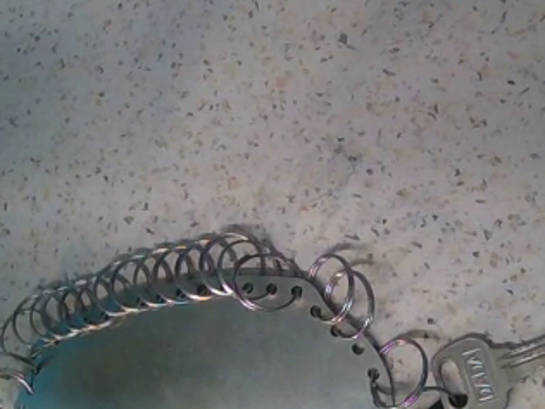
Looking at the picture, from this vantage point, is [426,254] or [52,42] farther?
[52,42]

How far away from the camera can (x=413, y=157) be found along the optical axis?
0.219m

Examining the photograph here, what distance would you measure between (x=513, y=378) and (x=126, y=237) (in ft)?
0.515

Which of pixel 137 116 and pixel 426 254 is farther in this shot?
pixel 137 116

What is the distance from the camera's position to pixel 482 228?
8.11 inches

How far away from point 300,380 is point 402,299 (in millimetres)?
47

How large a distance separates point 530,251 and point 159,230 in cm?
13.9

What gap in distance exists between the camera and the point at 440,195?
21.3cm

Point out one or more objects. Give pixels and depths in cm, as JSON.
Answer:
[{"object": "silver key", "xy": [501, 368], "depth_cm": 19.9}]

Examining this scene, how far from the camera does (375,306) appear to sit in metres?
0.221

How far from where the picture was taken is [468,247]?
0.207 m

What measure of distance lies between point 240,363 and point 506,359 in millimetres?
94

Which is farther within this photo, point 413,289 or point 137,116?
point 137,116

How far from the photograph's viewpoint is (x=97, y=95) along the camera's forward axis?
28.9 centimetres

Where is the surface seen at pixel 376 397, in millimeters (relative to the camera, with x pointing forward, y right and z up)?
(217, 34, -64)

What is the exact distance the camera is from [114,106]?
0.930 feet

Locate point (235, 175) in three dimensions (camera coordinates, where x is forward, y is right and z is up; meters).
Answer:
(0.252, -0.013, 0.010)

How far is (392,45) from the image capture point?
8.91 inches
